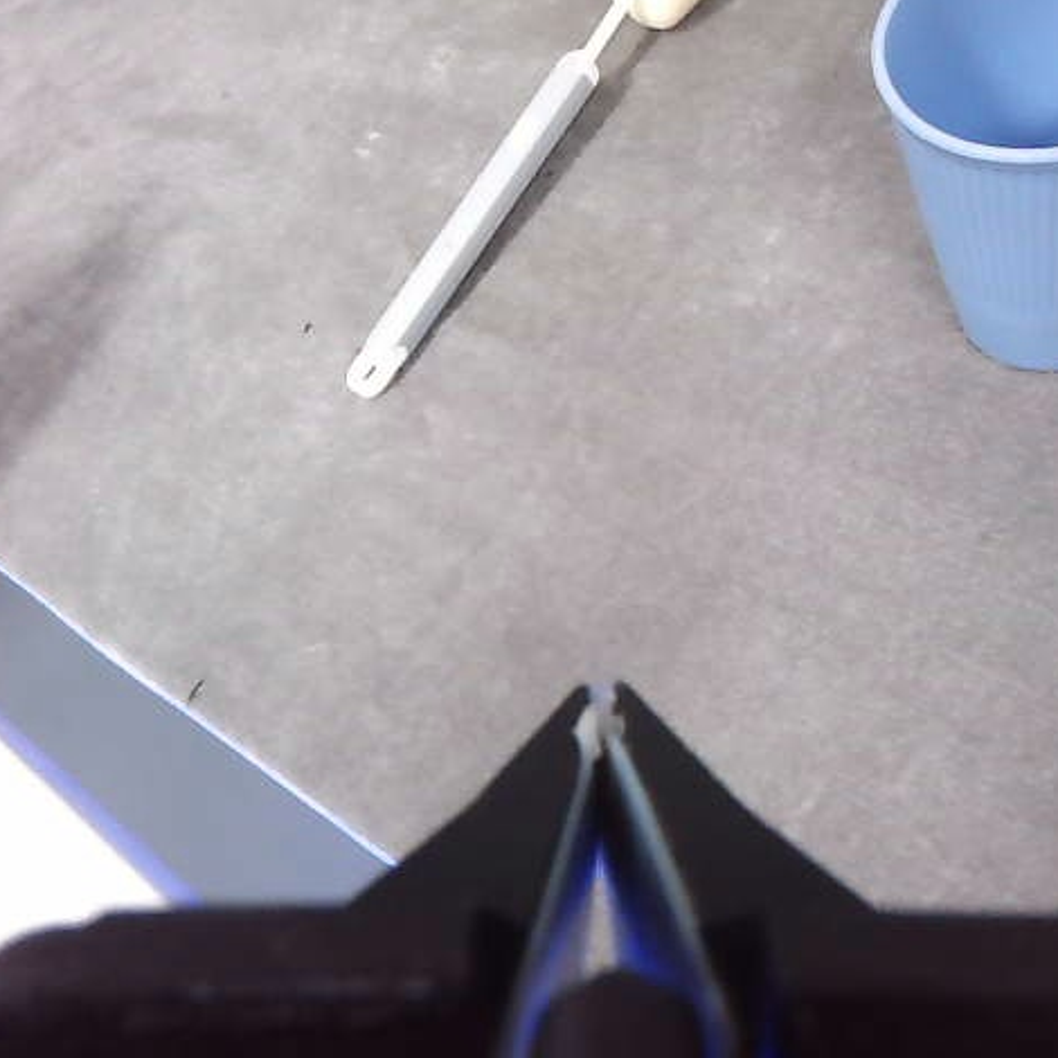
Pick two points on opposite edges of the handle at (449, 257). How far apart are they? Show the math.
Real span: about 16.6 cm
Edge pixels: (356, 393), (589, 56)
Span in the image = sqrt((589 - 356)^2 + (393 - 56)^2) = 410 px
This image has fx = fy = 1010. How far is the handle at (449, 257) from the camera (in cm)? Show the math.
Depth = focal length * real span / span in the image = 1010 * 16.6 / 410 = 40.9 cm
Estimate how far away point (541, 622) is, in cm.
33.7
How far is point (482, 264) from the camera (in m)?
0.415
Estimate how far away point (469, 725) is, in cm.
33.1
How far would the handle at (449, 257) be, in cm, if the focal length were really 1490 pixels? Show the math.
Depth = focal length * real span / span in the image = 1490 * 16.6 / 410 = 60.3 cm
